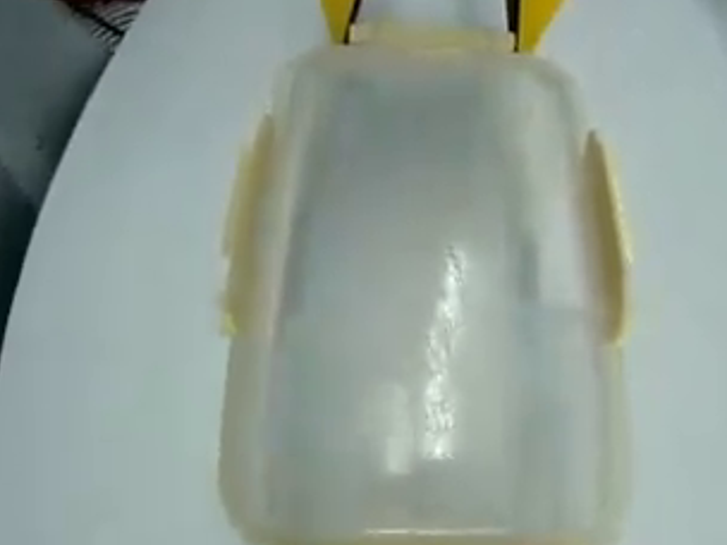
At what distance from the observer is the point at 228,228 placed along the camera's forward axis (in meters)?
0.231

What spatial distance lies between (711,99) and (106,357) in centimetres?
40.1

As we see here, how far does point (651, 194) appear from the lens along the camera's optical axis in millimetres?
243

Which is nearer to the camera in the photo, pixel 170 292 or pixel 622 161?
pixel 170 292

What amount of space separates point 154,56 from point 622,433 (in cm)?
35.1

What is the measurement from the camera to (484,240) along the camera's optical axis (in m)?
0.188

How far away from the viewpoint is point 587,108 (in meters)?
0.269

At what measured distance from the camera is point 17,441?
19.8 cm

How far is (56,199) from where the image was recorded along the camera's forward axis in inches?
10.07

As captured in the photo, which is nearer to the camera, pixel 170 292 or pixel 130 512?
pixel 130 512

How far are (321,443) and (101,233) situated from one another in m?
0.171

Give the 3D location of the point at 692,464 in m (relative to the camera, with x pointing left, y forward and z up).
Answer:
(-0.148, 0.182, -0.083)

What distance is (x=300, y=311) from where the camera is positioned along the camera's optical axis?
180 mm

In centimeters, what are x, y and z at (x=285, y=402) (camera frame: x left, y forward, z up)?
(2.6, 16.4, -4.3)

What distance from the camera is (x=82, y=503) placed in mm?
186

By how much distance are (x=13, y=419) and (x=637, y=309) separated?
1.022 ft

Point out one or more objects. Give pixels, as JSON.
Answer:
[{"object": "clear plastic container", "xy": [431, 319]}]

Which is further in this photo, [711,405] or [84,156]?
[84,156]
